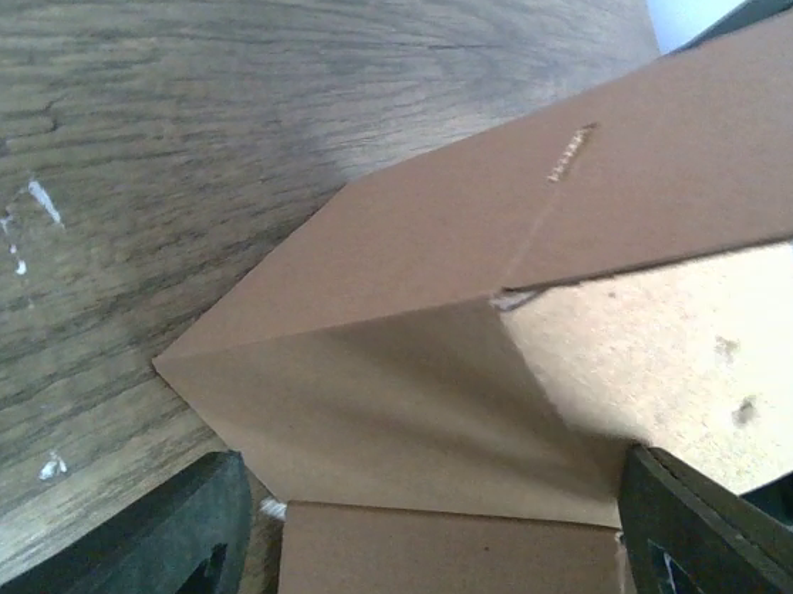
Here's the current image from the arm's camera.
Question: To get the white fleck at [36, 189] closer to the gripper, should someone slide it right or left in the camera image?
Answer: right

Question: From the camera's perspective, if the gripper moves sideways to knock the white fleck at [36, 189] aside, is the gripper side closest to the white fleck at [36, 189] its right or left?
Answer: left

